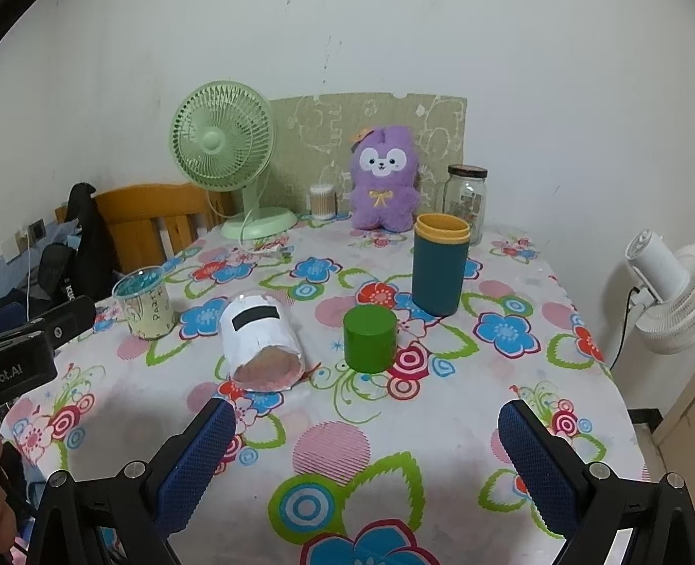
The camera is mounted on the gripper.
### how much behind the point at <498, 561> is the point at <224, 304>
28.7cm

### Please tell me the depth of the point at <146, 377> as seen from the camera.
28.7cm

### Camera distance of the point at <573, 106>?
48.3cm

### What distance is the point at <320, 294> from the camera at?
41.7cm

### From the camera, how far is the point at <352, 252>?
53.6cm

